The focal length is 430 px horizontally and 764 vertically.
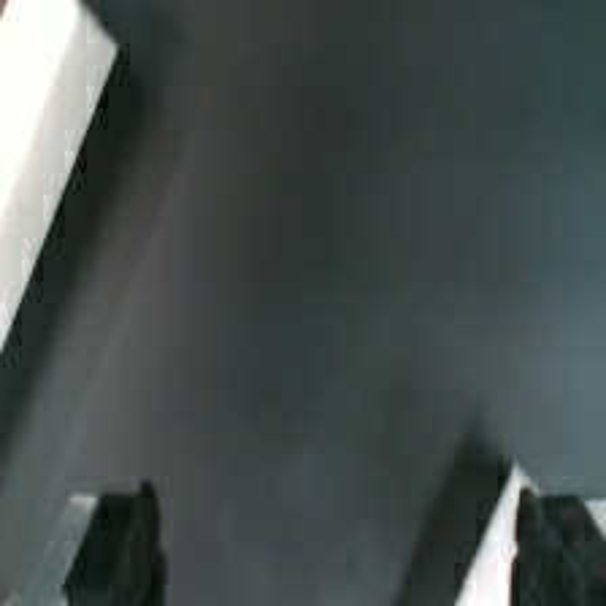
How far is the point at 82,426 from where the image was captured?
177 mm

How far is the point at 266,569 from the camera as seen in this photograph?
0.179m

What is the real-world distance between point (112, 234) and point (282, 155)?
7.2 centimetres

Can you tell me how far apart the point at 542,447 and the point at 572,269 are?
0.141ft

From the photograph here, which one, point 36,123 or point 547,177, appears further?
point 547,177

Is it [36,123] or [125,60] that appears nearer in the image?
[36,123]

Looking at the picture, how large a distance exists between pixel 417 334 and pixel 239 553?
0.090m

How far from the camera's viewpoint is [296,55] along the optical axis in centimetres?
17.2

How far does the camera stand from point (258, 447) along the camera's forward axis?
0.581 ft

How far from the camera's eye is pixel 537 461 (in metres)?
0.177

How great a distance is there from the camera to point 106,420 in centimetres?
17.7

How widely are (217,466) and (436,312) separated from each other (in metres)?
0.097

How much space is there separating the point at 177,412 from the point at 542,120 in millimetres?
163

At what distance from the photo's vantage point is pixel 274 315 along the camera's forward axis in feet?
0.576

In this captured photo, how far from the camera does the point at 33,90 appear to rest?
146mm

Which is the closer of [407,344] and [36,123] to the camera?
[36,123]

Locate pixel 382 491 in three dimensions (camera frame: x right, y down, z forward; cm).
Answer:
(3.1, 4.5, 17.8)

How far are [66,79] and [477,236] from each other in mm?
160

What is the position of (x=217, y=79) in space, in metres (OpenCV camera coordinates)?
(-0.036, -0.050, 0.173)

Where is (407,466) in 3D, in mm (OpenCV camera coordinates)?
(41, 39, 178)

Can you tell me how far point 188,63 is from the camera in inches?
6.78
